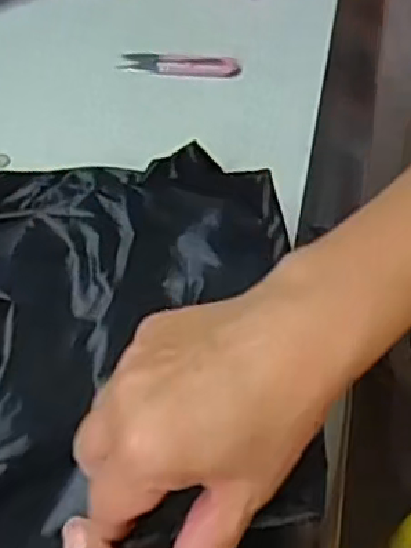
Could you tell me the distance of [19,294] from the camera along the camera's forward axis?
1.613 feet

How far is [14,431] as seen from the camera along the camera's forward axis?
469 mm

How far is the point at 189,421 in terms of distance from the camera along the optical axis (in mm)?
293

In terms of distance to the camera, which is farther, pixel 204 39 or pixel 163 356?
pixel 204 39

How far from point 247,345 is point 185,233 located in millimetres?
199

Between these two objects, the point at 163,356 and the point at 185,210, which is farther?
the point at 185,210

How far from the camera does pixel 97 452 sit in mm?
322

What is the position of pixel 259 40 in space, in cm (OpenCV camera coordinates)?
(5.0, -21.5, 72.3)

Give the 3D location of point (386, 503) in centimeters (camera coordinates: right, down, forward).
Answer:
(26.0, 32.5, 117.2)

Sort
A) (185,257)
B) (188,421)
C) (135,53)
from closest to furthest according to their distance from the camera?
(188,421), (185,257), (135,53)

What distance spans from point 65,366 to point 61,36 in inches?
14.17

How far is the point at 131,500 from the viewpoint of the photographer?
0.299 metres

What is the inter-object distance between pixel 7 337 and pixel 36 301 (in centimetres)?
2.6

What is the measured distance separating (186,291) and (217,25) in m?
0.356

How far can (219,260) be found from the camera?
47.5 centimetres

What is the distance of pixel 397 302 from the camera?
0.994ft

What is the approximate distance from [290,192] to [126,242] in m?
0.205

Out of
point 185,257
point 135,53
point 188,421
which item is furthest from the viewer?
point 135,53

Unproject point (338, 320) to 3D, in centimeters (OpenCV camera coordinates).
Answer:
(4.9, 1.7, 29.7)

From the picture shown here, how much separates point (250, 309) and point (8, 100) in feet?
1.456

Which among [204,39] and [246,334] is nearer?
[246,334]

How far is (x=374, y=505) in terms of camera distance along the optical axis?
1.173 meters

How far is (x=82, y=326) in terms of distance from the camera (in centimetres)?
47.2
